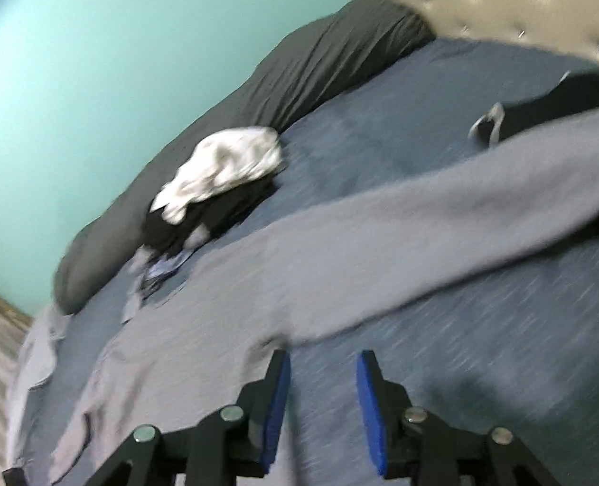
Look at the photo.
Prompt: Calculate the distance from pixel (321,114) to pixel (88,372). Answer in cm. A rough figure will do.
Response: 95cm

Prompt: Am I right that pixel (169,116) is closer to the camera than pixel (235,130), or not?
Response: no

Prompt: Which has the larger distance to the camera, pixel (294,36) or pixel (88,372)?
Response: pixel (294,36)

Prompt: Which one's nearer, pixel (456,138) or pixel (565,279)?
Response: pixel (565,279)

Prompt: how far apart pixel (169,116) and pixel (294,36)
Answer in cm. A rough figure will do.
Response: 59cm

Prompt: At what distance from the camera does pixel (321,114) appear? Answer in cm. A rough figure will do.
Response: 71cm

